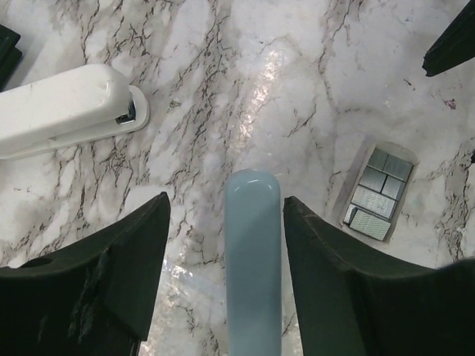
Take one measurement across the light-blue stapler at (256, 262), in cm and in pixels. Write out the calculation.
Actual span ≈ 2.6 cm
Edge pixels: (225, 262), (281, 262)
Apparent span = 281 - 225 = 56 px
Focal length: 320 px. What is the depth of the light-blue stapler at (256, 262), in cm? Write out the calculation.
Distance from the camera = focal length × actual span / apparent span = 320 × 2.6 / 56 = 14.9 cm
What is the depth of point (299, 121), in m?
0.211
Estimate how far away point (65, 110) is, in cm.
16.7
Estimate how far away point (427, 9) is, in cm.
21.9
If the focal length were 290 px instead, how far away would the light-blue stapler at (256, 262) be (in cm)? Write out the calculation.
Distance from the camera = focal length × actual span / apparent span = 290 × 2.6 / 56 = 13.5 cm
